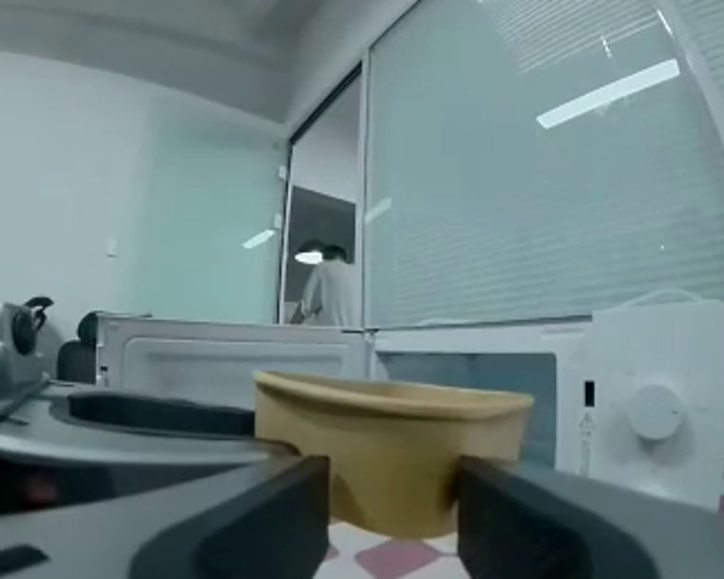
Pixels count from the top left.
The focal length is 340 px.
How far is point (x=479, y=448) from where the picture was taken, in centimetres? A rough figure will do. I'd estimate 11 centimetres.
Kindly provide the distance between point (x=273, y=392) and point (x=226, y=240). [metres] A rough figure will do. Roughly 1.89 metres in a straight line.
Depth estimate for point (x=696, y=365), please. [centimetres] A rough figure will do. About 15 centimetres.
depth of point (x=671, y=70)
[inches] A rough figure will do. Somewhere near 17 inches.
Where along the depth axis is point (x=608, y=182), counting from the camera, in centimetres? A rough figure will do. 54 centimetres.
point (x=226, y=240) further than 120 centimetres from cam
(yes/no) Yes.
